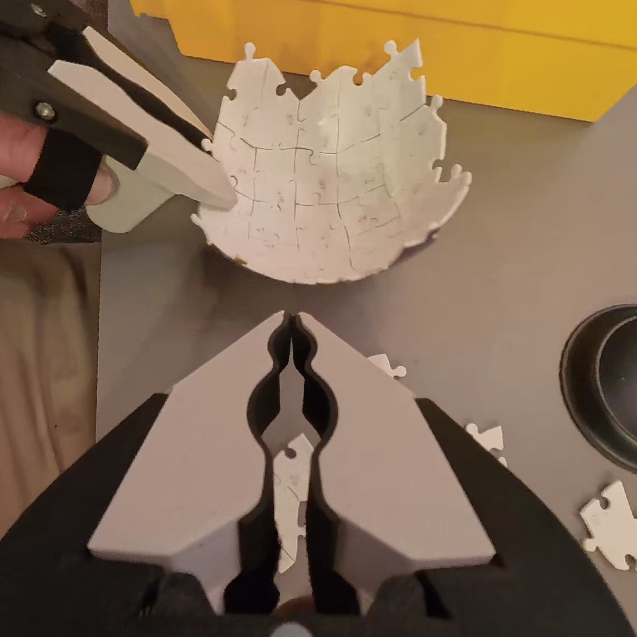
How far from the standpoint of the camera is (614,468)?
21.1cm

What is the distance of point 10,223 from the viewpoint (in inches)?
8.05

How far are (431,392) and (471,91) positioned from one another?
18.3 centimetres

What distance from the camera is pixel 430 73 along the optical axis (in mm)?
268

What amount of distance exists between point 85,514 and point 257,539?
0.029 metres

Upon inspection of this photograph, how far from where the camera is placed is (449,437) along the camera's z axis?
0.085 m

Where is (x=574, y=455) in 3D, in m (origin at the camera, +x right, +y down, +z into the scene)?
(0.125, 0.069, 0.212)

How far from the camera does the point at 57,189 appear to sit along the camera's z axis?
0.588 feet

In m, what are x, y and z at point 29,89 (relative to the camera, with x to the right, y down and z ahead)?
(-0.100, -0.078, 0.148)

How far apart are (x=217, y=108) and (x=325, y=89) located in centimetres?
8.1

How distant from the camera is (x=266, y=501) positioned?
7.1 centimetres

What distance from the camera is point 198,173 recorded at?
200 mm

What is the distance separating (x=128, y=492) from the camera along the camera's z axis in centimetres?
6.8

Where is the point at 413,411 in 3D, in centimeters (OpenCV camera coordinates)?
(2.0, 2.1, 9.2)

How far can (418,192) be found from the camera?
20.0cm
